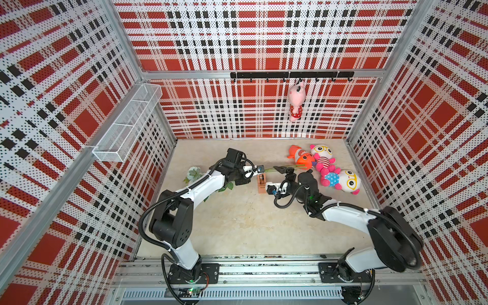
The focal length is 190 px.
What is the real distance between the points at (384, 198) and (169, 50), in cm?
127.0
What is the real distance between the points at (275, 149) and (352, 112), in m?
0.51
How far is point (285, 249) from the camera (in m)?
0.81
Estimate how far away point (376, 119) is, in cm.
102.6
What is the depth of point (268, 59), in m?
0.88
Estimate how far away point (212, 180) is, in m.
0.60
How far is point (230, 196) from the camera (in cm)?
97.8
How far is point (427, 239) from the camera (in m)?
0.73
